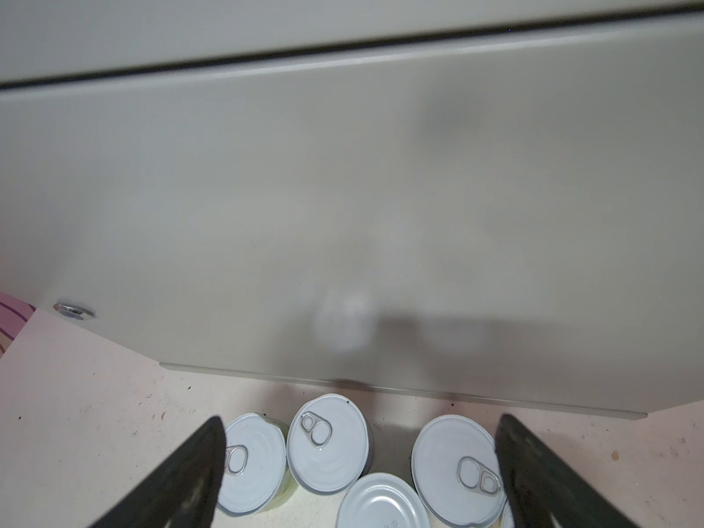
What's the camera's distance to the point at (678, 503)?
25.3 cm.
How much extra depth does the point at (119, 105) have over the point at (298, 30)?
2.0 cm.
Along the viewing direction, how far away is the point at (196, 301)?
19.2 cm.
What depth does the camera see the point at (39, 442) at?
37.0 cm.
